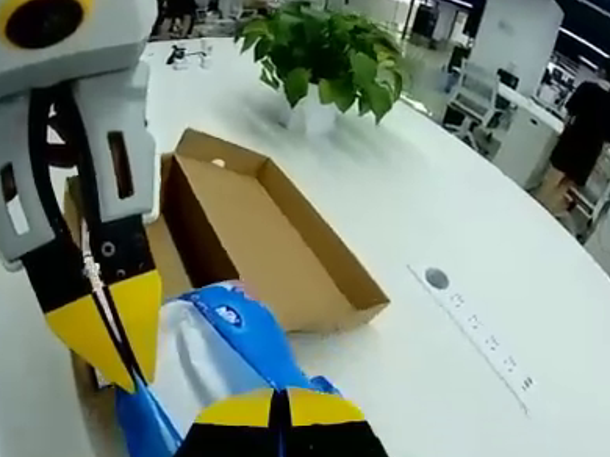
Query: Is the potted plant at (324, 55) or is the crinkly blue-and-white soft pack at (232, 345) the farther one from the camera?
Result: The potted plant.
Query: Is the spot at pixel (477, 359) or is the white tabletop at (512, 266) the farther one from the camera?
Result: The white tabletop at (512, 266).
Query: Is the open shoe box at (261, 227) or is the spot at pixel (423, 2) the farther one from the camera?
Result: The spot at pixel (423, 2).
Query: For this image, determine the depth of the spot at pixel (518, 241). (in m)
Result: The depth is 0.588 meters.
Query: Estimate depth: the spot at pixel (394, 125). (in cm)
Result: I'd say 88.8 centimeters.
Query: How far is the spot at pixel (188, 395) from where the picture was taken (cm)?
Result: The camera is 12.4 centimeters from the spot at pixel (188, 395).
